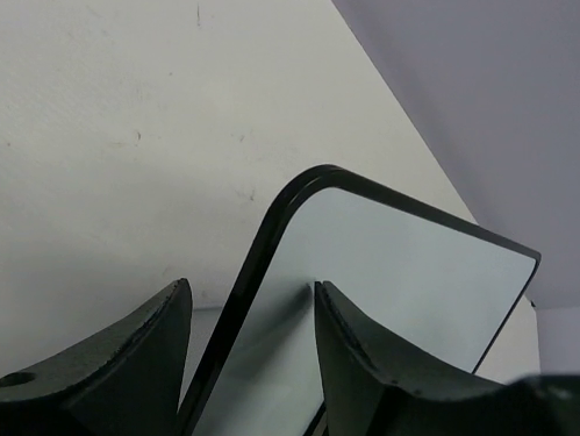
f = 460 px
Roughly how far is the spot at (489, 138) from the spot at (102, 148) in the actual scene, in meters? It's about 0.554 m.
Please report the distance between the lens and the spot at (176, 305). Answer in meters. 0.123 m.
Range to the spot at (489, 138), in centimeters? Roughly 64.4 cm.
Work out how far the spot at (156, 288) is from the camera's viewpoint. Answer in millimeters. It's 250 mm away.
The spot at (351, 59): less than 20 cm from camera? no
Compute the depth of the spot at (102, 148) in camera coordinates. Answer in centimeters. About 24.3 cm from the camera.
